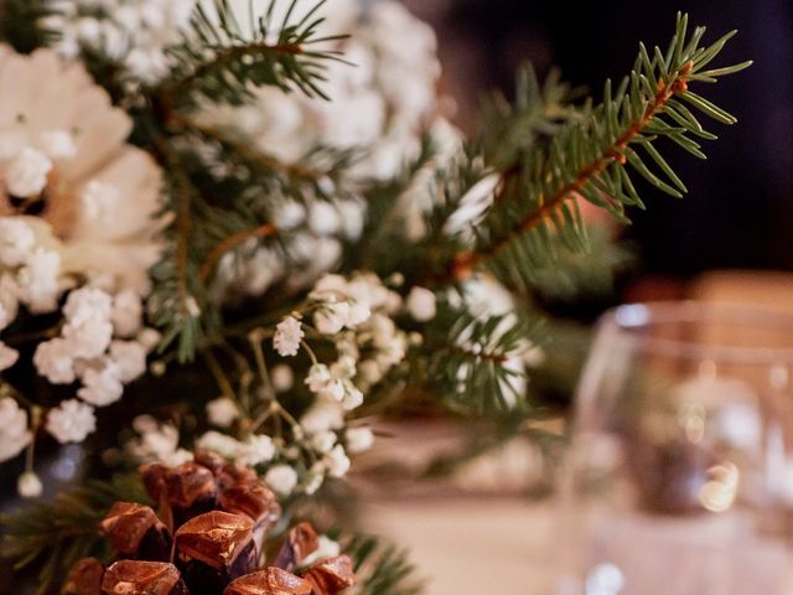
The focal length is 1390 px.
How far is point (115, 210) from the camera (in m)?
0.305
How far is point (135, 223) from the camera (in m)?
0.307
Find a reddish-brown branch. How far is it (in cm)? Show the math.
Location: (580, 179)
Endpoints: (456, 278), (692, 67)
Size in pixels = sqrt((692 - 456)^2 + (278 - 67)^2) = 317 px
Real size ≈ 6.3 cm
Depth = focal length * real size / size in pixels = 1390 * 6.3 / 317 = 27.6 cm
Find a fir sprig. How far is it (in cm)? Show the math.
Location: (599, 159)
Endpoints: (455, 275), (732, 32)
Size in pixels = sqrt((732 - 455)^2 + (275 - 32)^2) = 368 px
Real size ≈ 7.3 cm
Depth = focal length * real size / size in pixels = 1390 * 7.3 / 368 = 27.6 cm
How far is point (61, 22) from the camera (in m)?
0.337
